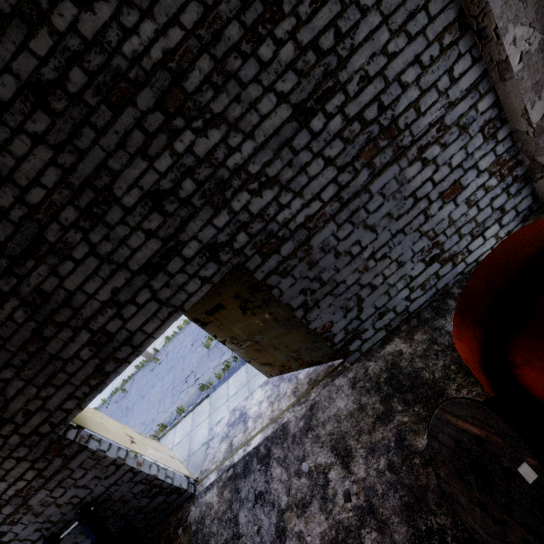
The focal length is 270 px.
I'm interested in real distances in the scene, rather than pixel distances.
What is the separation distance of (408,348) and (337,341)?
152cm

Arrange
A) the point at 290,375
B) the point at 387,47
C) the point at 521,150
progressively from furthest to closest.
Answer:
the point at 290,375 > the point at 521,150 > the point at 387,47

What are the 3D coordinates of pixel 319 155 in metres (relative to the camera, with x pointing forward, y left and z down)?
(4.77, -0.83, -2.04)

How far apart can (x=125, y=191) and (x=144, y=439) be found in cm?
808

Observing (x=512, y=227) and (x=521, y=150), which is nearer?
(x=521, y=150)

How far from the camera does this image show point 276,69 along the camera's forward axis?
13.8 feet

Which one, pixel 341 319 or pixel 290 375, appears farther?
pixel 290 375

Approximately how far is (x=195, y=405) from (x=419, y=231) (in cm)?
1032

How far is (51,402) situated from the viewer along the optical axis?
18.4ft

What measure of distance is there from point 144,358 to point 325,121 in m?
21.8

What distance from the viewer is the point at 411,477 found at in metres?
4.43

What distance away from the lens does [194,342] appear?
16109 millimetres

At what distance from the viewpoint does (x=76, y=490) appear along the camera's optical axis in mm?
6598

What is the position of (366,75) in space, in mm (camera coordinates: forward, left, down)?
(4449, -1550, -3219)

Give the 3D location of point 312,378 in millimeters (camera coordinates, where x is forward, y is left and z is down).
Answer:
(7375, -1095, 2892)

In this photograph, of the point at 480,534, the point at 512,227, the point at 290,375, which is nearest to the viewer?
the point at 480,534

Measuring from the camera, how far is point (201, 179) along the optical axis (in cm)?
459

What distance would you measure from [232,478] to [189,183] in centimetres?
714

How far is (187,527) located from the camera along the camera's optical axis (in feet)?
22.4

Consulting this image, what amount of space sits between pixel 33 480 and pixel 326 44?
1065cm

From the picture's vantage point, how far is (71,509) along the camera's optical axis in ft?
22.3

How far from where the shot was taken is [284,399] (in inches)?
300
